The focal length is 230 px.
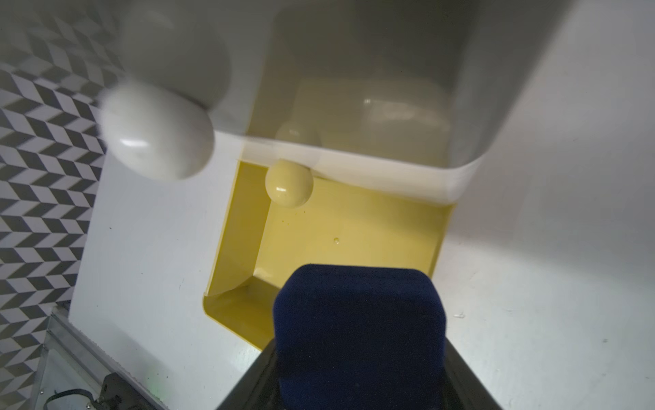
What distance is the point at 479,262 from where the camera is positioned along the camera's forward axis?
0.661 ft

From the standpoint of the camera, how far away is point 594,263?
6.90 inches

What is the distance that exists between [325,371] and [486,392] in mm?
45

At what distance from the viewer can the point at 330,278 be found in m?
0.07

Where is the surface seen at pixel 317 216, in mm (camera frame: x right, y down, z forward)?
(-29, 2, 255)

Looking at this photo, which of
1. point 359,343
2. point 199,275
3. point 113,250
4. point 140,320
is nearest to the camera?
point 359,343

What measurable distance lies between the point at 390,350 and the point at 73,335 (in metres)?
0.62

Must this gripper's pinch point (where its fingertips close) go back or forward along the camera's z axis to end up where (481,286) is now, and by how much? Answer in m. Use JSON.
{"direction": "forward", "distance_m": 0.105}

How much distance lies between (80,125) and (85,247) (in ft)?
0.67

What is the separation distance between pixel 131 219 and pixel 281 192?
1.299ft

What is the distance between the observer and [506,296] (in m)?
0.19

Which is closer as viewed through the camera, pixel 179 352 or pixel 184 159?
pixel 184 159

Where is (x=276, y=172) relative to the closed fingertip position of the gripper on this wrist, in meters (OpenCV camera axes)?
(-0.045, -0.074, 0.042)

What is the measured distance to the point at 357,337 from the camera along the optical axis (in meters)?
0.07

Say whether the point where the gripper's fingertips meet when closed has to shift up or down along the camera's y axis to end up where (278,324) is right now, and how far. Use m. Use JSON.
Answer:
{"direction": "up", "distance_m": 0.020}

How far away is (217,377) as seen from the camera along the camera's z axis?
288 millimetres

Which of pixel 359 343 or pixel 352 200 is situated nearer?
pixel 359 343

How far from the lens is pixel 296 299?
0.07 m

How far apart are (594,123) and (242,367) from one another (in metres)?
0.41

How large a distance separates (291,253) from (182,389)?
0.24 m

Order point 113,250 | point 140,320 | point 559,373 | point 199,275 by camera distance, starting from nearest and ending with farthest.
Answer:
point 559,373
point 199,275
point 140,320
point 113,250

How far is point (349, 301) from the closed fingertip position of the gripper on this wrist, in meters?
0.04

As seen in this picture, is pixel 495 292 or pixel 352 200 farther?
pixel 352 200

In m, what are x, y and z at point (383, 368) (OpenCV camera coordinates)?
(0.012, 0.043, 0.069)

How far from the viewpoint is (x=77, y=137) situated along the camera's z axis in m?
0.41

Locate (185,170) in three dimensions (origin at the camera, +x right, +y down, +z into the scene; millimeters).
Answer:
(-53, -14, 76)

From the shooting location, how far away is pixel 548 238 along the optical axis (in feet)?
0.61
